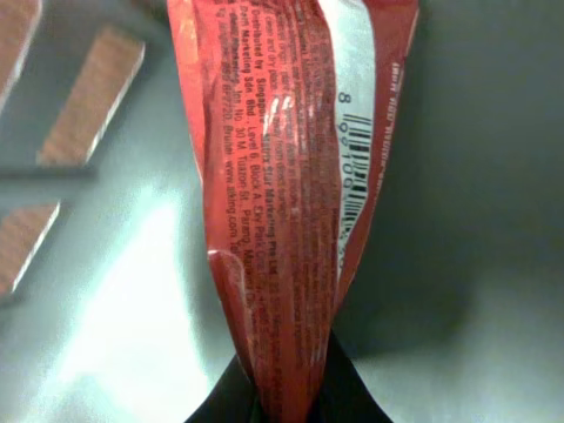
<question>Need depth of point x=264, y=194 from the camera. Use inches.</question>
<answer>Looks like 2.4 inches.</answer>
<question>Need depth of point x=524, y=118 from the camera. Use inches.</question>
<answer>Looks like 3.0 inches.</answer>
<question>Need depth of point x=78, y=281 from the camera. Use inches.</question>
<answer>Looks like 3.8 inches.</answer>
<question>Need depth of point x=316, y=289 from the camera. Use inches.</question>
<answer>Looks like 2.5 inches.</answer>
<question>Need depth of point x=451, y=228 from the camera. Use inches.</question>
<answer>Looks like 3.4 inches.</answer>
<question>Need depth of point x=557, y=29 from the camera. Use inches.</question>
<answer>Looks like 2.9 inches.</answer>
